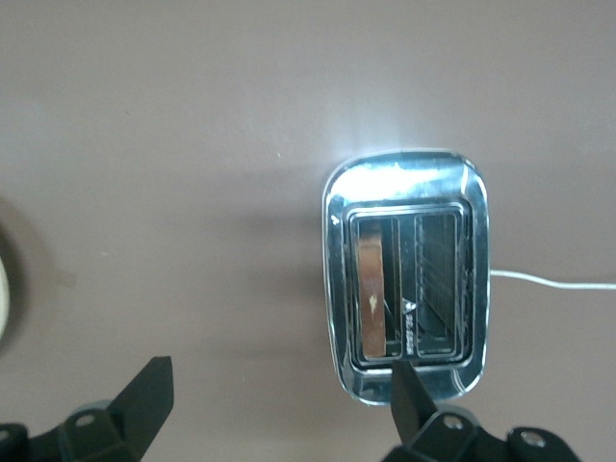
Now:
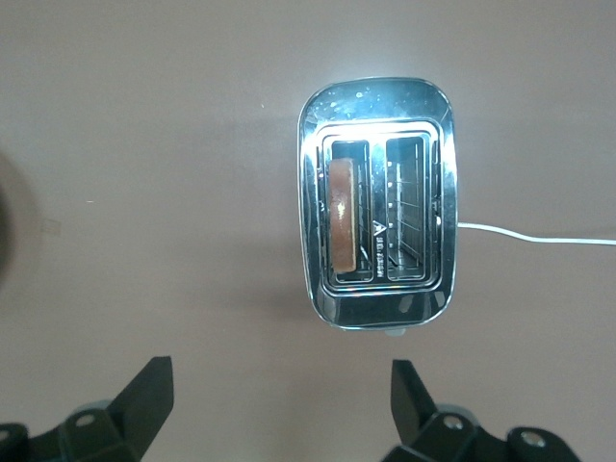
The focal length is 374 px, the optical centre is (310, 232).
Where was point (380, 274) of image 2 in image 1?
[410, 352]
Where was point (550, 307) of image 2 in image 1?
[576, 353]
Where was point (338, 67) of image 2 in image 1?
[357, 115]
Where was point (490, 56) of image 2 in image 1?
[515, 100]
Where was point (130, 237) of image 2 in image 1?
[146, 288]
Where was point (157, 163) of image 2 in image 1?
[172, 214]
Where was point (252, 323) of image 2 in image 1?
[271, 372]
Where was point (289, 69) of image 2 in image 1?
[306, 117]
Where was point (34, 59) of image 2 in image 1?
[45, 112]
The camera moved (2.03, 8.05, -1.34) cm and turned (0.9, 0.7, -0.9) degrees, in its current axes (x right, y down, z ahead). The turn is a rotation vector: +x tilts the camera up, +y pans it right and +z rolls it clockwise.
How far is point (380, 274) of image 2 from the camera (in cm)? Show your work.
Match in image 1: (410, 352)
Lens distortion: small
Without the rotation = (410, 352) rotated by (-0.9, -0.7, 0.9) degrees = (404, 360)
Disparity in y = 360 - 274 = 86 px
Pixels from centre = 360 - 232 = 128 px
Depth = (focal length × move down - pixels from centre × move ahead) / disparity = (374 × 8.05 - 128 × (-1.34)) / 86 = (3010.7 - (-171.52)) / 86 = 3182.22 / 86 = 37.0 cm
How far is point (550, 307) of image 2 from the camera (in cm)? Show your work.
Match in image 1: (576, 353)
Lens distortion: small
Without the rotation = (576, 353) rotated by (-0.9, -0.7, 0.9) degrees = (569, 363)
Disparity in y = 363 - 307 = 56 px
Pixels from centre = 363 - 232 = 131 px
Depth = (focal length × move down - pixels from centre × move ahead) / disparity = (374 × 8.05 - 131 × (-1.34)) / 56 = (3010.7 - (-175.54)) / 56 = 3186.24 / 56 = 56.9 cm
